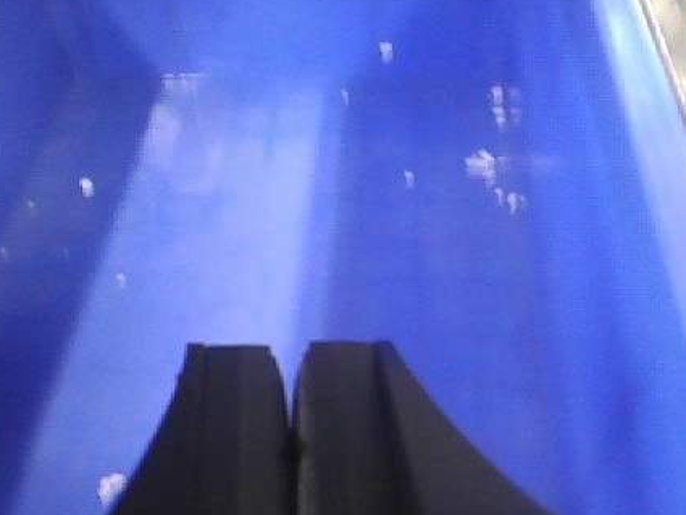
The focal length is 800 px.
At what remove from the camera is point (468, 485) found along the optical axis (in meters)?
0.084

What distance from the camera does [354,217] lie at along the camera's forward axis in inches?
18.31

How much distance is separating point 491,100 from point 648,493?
314 mm

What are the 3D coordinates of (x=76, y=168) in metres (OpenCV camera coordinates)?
(-0.169, -0.056, 0.498)

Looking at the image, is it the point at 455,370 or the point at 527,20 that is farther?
the point at 527,20

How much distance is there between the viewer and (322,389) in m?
0.102

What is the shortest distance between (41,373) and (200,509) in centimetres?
35.4

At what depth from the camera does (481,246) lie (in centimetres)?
44.8

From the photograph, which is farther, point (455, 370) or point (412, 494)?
point (455, 370)

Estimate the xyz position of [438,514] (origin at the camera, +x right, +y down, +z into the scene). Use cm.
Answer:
(0.9, 2.4, 7.9)

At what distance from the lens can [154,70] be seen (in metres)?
0.547

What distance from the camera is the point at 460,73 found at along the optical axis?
53.5 cm

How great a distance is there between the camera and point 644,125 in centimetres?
26.8

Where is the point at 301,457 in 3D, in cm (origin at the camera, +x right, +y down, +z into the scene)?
(-0.5, 2.2, 9.2)

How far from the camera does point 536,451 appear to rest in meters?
0.373

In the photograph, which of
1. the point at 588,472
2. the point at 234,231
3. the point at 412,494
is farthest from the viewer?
the point at 234,231

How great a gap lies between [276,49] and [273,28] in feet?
0.055

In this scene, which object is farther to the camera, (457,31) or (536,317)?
(457,31)

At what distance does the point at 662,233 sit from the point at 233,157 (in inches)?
12.24

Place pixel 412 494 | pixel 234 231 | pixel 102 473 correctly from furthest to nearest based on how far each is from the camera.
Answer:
pixel 234 231 > pixel 102 473 > pixel 412 494

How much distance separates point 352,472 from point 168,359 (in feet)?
1.093

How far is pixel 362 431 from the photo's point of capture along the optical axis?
0.314 ft
